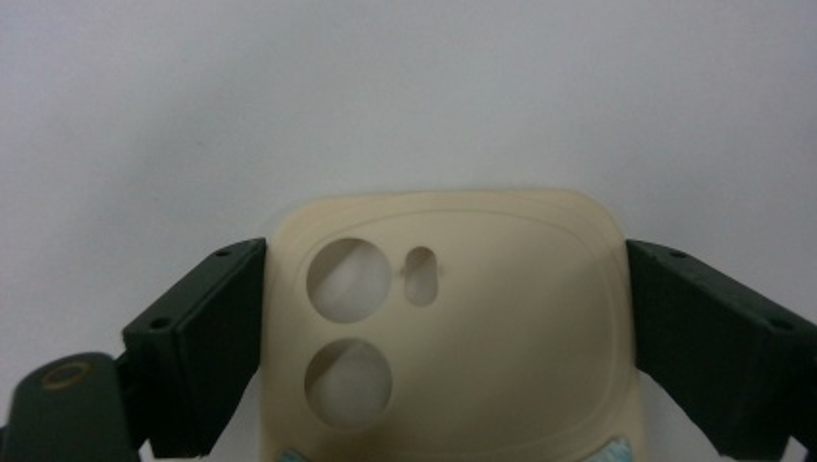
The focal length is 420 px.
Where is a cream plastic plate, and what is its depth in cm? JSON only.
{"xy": [446, 355], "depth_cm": 8.4}
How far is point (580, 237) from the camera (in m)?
0.087
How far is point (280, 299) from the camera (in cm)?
8.6
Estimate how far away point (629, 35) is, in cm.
11.4
